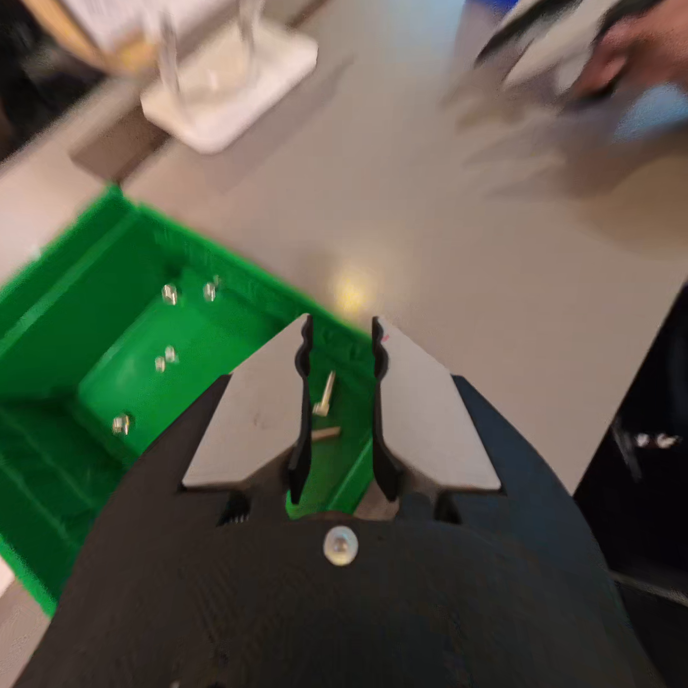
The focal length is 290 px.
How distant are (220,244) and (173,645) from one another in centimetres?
35.0

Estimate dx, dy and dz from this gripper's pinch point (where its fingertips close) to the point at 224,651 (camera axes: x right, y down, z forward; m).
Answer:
(-0.016, 0.056, -0.113)

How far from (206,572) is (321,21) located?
0.651 metres

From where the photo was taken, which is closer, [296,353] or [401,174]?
[296,353]

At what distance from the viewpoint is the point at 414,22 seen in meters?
0.414

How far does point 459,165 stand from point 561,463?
321mm

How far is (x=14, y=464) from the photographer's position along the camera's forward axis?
0.202 meters

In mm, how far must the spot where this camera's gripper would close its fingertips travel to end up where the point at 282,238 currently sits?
213

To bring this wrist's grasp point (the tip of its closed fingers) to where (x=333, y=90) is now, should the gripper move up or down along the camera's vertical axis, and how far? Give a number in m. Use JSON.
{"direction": "up", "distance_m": 0.327}

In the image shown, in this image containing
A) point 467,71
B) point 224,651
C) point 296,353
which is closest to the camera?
point 224,651

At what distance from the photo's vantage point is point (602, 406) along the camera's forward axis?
24.4 centimetres

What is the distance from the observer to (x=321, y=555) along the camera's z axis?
49 millimetres

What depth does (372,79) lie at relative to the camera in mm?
388

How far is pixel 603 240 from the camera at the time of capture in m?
0.288

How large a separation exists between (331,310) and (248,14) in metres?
0.432

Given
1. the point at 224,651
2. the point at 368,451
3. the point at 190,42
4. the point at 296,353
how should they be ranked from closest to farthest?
1. the point at 224,651
2. the point at 296,353
3. the point at 368,451
4. the point at 190,42

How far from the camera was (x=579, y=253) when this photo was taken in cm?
28.7

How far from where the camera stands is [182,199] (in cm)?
35.5

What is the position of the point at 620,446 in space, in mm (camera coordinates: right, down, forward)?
(308, 115, 322)

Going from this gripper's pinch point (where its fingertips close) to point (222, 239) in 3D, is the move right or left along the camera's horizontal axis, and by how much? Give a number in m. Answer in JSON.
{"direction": "left", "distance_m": 0.139}

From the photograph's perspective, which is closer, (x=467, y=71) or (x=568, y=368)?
(x=568, y=368)

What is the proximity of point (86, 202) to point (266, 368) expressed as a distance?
447mm

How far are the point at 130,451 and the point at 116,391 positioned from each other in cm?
6.2

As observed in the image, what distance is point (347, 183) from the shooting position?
33.9cm

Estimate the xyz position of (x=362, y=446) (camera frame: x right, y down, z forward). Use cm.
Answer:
(1.6, 8.9, 24.9)

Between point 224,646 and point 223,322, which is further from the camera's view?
point 223,322

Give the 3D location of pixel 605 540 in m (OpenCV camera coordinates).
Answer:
(0.303, 0.227, 0.335)
